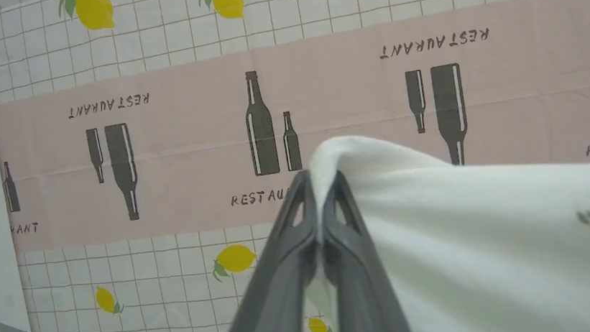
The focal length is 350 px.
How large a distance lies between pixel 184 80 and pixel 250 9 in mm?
171

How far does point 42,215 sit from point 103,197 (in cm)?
14.7

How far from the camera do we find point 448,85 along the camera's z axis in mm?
567

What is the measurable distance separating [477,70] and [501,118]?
0.088 m

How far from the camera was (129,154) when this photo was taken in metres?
0.661

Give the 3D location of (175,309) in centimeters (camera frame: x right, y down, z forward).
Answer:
(-22.6, 27.2, 67.6)

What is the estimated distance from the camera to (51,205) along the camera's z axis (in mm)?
701

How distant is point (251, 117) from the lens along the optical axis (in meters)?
0.620

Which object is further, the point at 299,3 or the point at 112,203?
the point at 112,203

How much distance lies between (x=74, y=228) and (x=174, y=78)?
360 mm

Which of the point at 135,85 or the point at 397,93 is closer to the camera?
the point at 397,93

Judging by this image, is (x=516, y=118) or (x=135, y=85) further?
(x=135, y=85)

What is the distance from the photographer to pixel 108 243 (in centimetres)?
68.8

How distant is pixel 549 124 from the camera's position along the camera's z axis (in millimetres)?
542

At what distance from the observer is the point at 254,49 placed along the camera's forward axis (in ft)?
2.000

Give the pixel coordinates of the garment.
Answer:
(530, 284)

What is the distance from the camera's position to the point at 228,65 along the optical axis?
0.618m

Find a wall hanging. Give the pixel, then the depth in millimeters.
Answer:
[349, 90], 592 millimeters

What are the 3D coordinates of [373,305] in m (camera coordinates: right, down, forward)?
(0.014, 0.025, 0.063)
